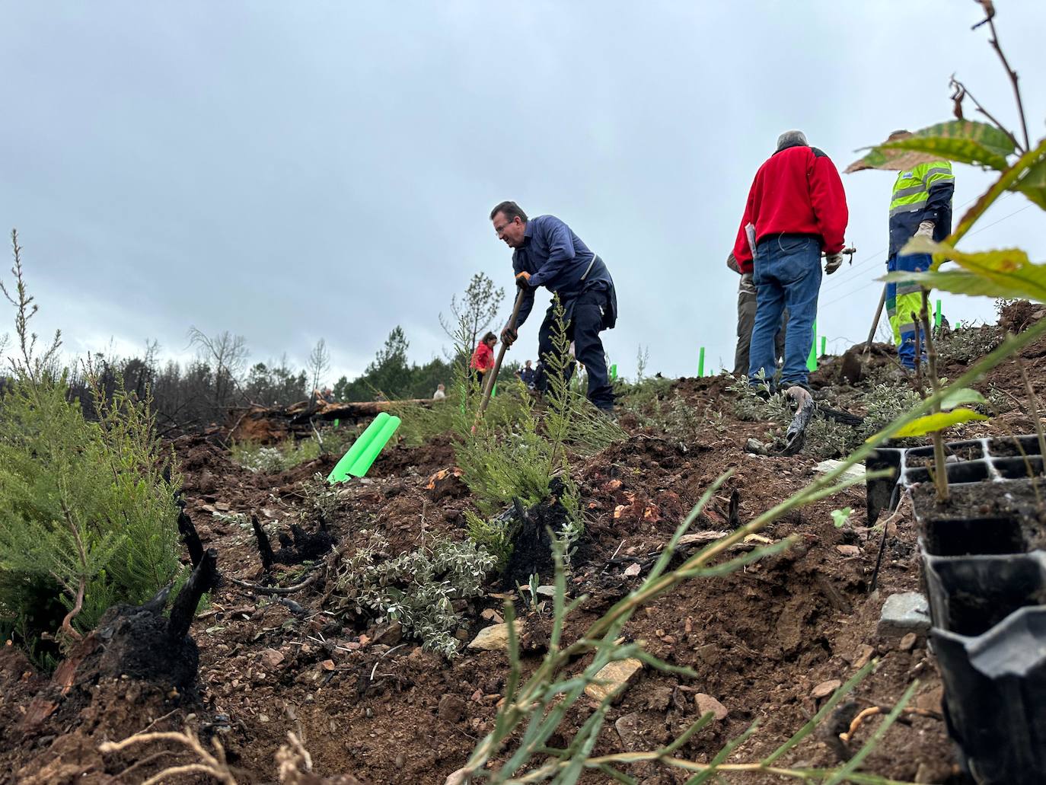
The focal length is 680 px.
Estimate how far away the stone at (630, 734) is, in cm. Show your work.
Endpoints: (625, 714), (634, 751)
Real span ~ 9.2 cm
Apparent span = sqrt((634 - 625)**2 + (751 - 714)**2) = 38 px
Depth = focal length * real span / apparent span = 680 * 9.2 / 38 = 164.6 cm
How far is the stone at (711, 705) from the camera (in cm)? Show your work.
Endpoints: (694, 702), (728, 710)
Real span ~ 8.6 cm
Apparent span = sqrt((728 - 694)**2 + (710 - 702)**2) = 35 px
Depth = focal length * real span / apparent span = 680 * 8.6 / 35 = 167.1 cm
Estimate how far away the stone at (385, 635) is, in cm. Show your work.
Endpoints: (373, 633), (402, 633)
Real span ~ 9.7 cm
Apparent span = 402 - 373 = 29 px
Depth = focal length * real span / apparent span = 680 * 9.7 / 29 = 227.4 cm
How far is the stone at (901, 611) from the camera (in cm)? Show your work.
Endpoints: (877, 624), (931, 623)
Real span ~ 10.6 cm
Apparent span = sqrt((931 - 877)**2 + (624 - 623)**2) = 54 px
Depth = focal length * real span / apparent span = 680 * 10.6 / 54 = 133.5 cm
